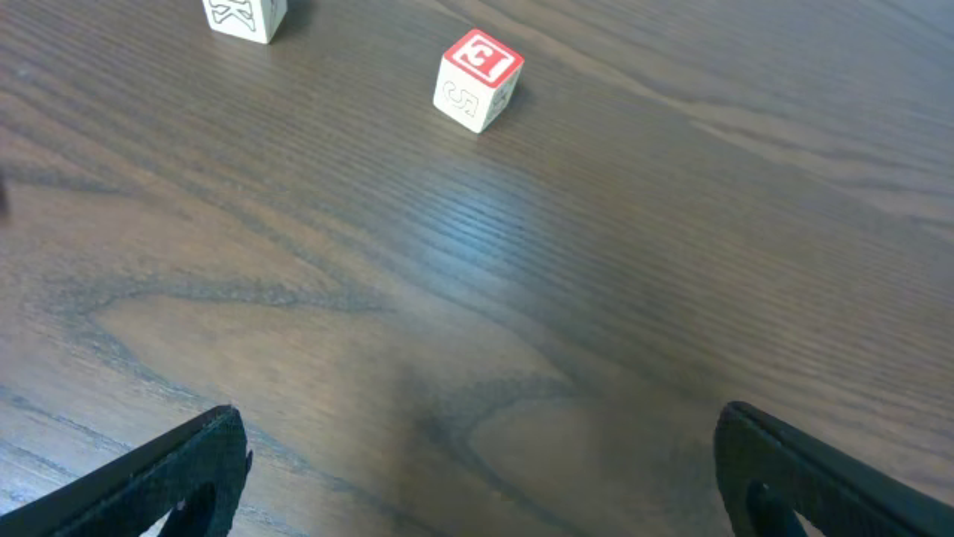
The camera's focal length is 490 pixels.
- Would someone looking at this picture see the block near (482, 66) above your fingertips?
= yes
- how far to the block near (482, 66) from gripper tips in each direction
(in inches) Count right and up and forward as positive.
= +0.1, +2.5, +6.6
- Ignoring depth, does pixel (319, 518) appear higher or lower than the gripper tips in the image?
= lower
